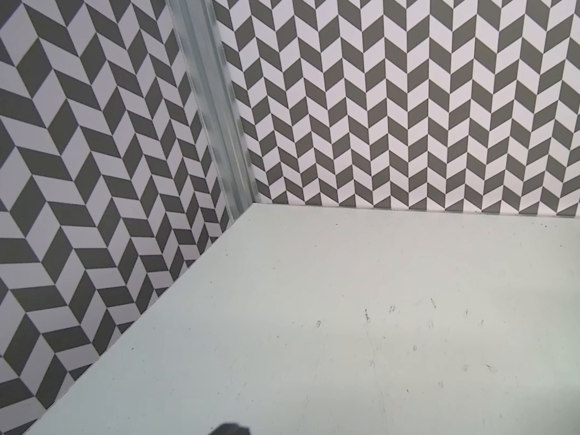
Identify the one closer to the camera: the spot at pixel column 140, row 255 or the spot at pixel column 18, row 324.
the spot at pixel column 18, row 324
The spot at pixel column 555, row 429 is it farther from camera than the spot at pixel column 239, row 33?
no
is the spot at pixel column 543, row 367 further away than 40 centimetres from cam
no
Distance from camera to the spot at pixel column 348, row 21: does it exceed 90 centimetres?
no
From the spot at pixel column 239, row 33, how far is the spot at pixel column 140, row 255?
28 centimetres
Report the depth value at the spot at pixel column 529, row 171.
42 centimetres
